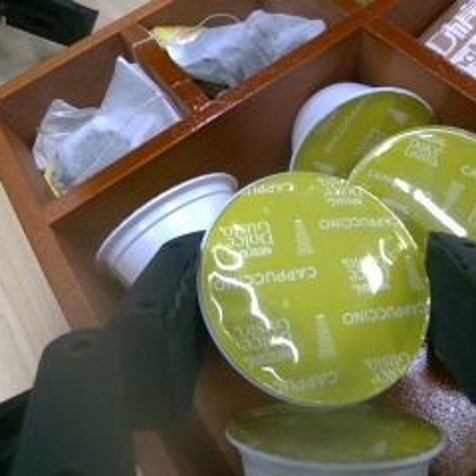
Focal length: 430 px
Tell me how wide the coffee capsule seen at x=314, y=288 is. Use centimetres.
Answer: 4.8cm
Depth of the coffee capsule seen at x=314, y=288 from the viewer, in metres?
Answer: 0.086m
